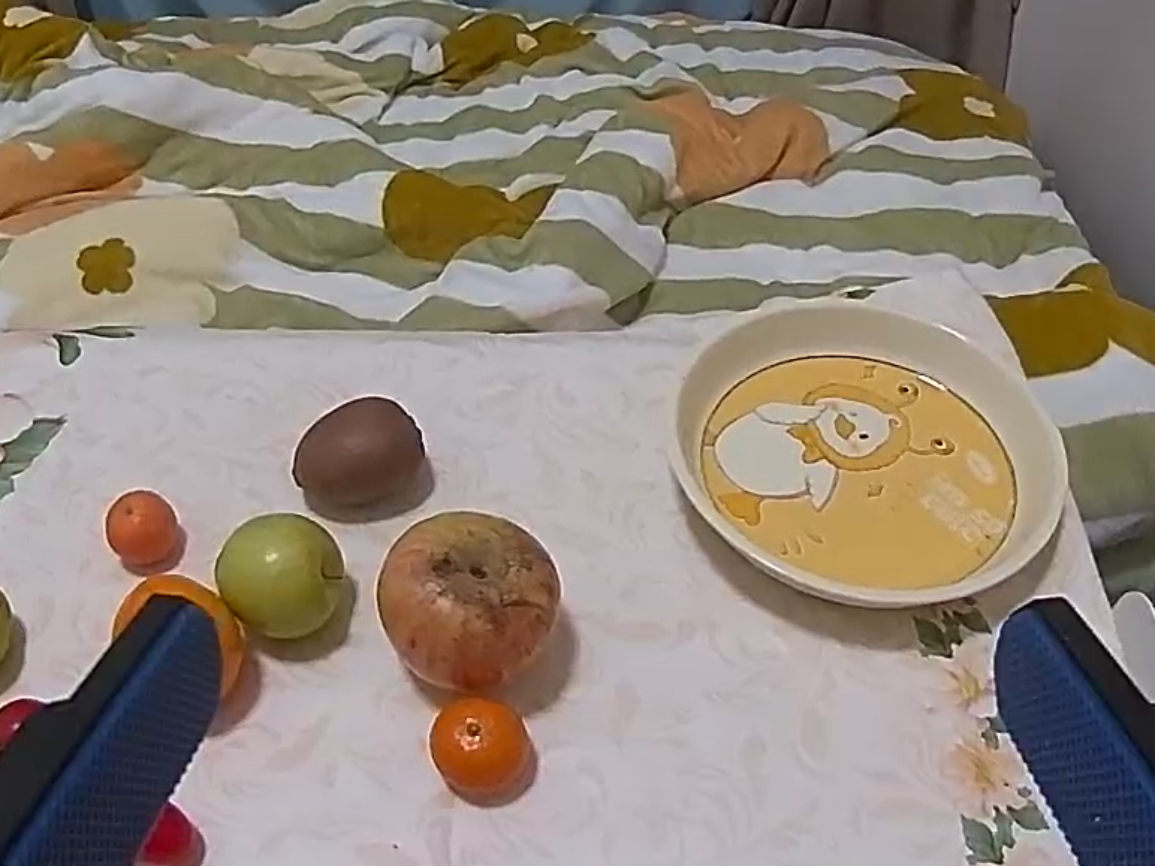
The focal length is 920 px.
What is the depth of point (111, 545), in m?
0.380
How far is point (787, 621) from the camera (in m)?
0.382
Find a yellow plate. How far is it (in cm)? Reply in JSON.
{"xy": [855, 450], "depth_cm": 45.3}
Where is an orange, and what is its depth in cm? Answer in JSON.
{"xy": [481, 748], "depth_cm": 30.8}
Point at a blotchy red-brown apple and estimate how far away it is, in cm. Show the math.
Position in the image: (464, 585)
Opposite edges: (385, 560), (545, 640)
Apparent span = sqrt((545 - 385)^2 + (640 - 560)^2) = 179 px
Actual span: about 6.7 cm
Distance = focal length * actual span / apparent span = 920 * 6.7 / 179 = 34.4 cm
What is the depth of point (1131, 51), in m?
1.023
